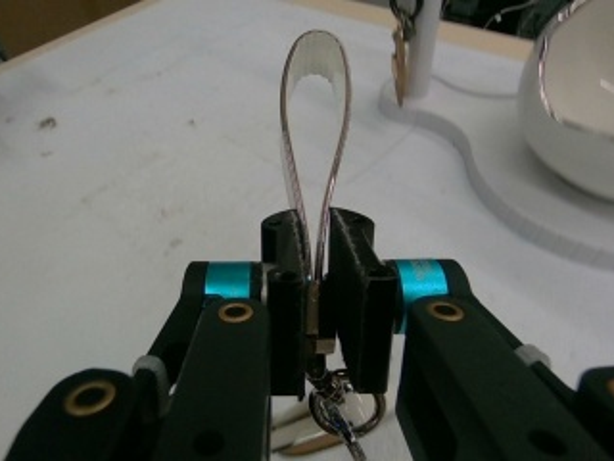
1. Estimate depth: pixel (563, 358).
213 millimetres
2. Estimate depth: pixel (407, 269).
84 millimetres
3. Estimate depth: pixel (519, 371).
57 millimetres
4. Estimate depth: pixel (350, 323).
84 millimetres
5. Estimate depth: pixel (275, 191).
306 millimetres
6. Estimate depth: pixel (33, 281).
265 millimetres
